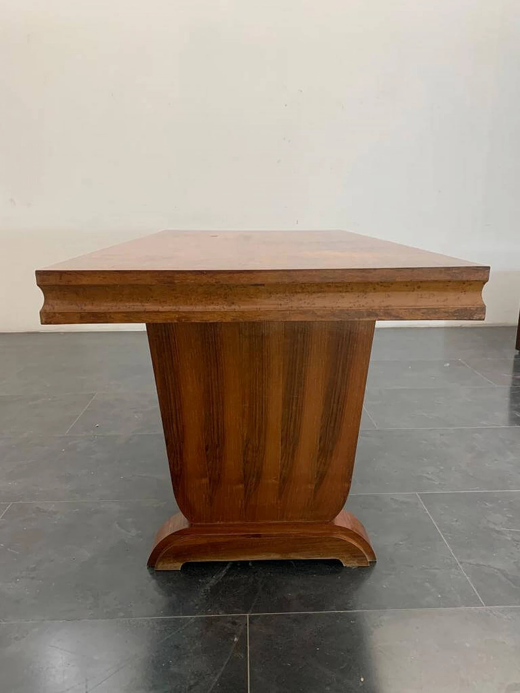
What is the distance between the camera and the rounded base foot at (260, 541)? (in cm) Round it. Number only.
161
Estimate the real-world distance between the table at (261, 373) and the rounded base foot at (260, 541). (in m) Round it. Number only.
0.39
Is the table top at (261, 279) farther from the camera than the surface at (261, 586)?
no
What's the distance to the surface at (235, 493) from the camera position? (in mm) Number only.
1583
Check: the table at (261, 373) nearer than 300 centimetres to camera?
yes
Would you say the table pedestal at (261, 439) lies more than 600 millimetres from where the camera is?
yes
